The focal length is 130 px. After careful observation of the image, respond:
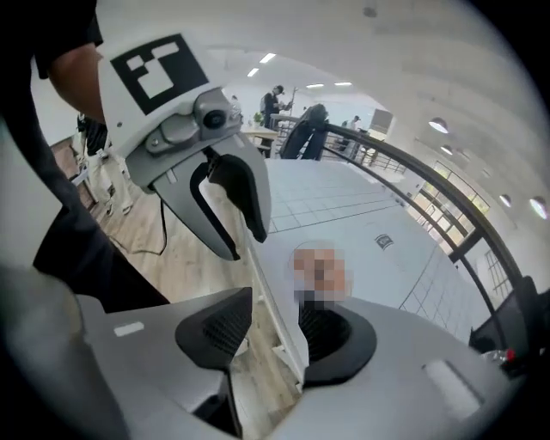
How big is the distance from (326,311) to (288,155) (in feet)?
4.023

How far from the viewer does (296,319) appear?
18.9 cm

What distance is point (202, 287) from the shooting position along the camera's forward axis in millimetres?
815

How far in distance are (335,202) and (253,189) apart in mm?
406

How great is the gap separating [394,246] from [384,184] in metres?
0.609

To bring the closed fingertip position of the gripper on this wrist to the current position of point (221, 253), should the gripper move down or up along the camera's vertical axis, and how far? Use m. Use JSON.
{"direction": "up", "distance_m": 0.022}

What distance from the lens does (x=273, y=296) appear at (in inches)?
8.50

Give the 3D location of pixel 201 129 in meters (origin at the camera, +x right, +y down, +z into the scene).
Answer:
(-0.071, -0.089, 0.098)

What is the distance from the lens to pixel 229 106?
0.098 metres

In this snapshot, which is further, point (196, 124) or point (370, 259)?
point (370, 259)

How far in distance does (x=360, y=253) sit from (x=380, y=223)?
0.684 feet

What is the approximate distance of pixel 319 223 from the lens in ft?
1.175

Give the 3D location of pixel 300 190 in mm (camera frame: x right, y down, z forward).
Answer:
(94, -124, 480)

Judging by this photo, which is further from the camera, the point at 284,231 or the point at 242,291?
the point at 284,231

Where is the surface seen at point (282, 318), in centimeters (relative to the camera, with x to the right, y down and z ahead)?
(1.1, 16.0, 18.8)

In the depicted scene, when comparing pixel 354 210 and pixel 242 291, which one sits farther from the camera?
pixel 354 210

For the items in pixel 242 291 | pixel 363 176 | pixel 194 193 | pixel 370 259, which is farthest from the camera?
pixel 363 176

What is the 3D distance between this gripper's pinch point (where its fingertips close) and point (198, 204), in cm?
9.7

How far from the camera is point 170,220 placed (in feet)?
3.951

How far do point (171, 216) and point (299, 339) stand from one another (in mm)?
1660

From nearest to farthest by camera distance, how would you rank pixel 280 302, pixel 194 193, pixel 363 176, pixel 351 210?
pixel 194 193 < pixel 280 302 < pixel 351 210 < pixel 363 176

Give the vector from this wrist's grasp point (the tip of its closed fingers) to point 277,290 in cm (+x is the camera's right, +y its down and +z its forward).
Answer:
(1.0, 7.2, 11.8)

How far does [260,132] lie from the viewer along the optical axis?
151.5cm

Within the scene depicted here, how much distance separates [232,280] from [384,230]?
97.2cm

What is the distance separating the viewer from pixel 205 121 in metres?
0.095

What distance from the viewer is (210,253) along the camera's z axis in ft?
3.388

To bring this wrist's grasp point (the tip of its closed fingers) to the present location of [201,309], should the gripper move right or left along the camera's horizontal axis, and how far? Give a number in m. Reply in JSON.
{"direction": "left", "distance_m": 0.025}
